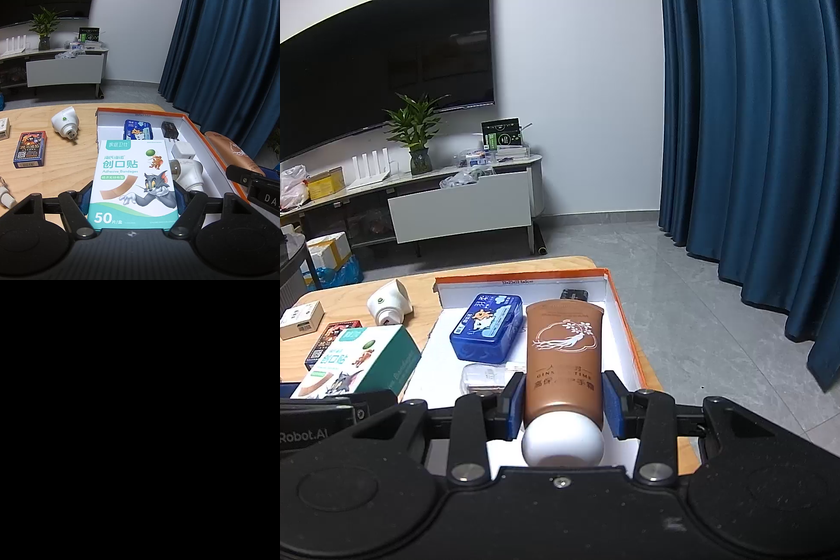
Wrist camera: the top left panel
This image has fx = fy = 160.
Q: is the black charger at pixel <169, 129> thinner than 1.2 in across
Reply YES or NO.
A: NO
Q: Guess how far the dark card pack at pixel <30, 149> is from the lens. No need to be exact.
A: 0.26 m
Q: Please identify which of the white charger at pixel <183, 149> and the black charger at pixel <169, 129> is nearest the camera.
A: The white charger
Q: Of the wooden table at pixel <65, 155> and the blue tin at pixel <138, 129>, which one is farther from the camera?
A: The blue tin
